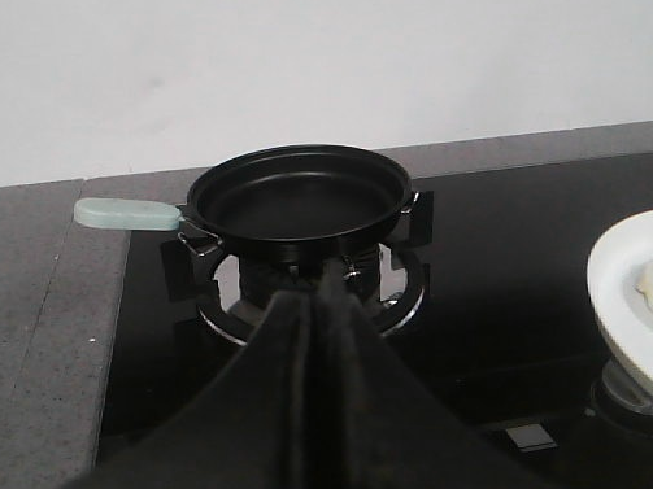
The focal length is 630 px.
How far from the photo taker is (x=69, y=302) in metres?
0.51

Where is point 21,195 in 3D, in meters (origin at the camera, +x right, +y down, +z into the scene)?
(-0.324, -0.053, 0.676)

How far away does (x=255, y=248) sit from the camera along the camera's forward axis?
41.5 centimetres

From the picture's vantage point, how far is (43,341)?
0.46 metres

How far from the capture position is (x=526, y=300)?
1.600ft

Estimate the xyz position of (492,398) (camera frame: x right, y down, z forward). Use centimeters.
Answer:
(10.1, 9.4, 40.0)

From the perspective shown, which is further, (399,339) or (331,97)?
(331,97)

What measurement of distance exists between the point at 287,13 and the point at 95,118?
23.5cm

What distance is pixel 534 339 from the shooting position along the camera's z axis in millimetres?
449

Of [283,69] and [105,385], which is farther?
[283,69]

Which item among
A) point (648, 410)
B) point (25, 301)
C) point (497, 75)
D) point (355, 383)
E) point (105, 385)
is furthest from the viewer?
point (497, 75)

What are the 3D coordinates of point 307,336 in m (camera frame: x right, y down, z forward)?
(-0.003, 0.014, 0.100)

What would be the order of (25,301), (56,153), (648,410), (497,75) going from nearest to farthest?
1. (648,410)
2. (25,301)
3. (56,153)
4. (497,75)

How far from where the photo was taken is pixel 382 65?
2.334 ft

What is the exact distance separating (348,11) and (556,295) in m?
0.37

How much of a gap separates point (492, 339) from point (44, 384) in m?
0.30

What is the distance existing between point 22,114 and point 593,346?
580 mm

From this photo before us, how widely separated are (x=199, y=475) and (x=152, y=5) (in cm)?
64.7

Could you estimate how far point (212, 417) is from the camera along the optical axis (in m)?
0.07

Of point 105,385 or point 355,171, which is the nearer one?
point 105,385

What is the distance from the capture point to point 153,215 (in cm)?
39.7

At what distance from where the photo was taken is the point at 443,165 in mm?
718

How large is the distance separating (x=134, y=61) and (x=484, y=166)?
0.40 m
